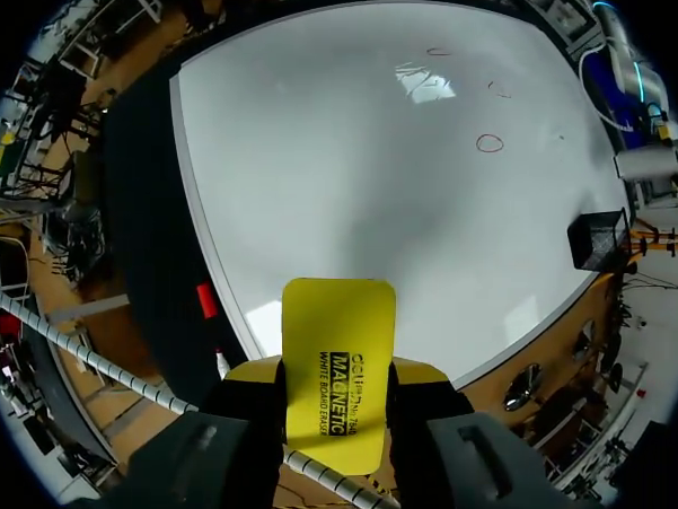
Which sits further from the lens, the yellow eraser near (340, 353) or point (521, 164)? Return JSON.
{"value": "point (521, 164)"}
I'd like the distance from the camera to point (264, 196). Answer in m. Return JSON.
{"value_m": 0.232}
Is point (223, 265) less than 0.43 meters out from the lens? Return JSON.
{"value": true}
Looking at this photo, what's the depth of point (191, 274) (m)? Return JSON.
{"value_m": 0.237}
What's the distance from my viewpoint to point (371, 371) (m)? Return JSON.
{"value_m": 0.091}
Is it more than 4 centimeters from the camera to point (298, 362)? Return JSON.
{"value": true}
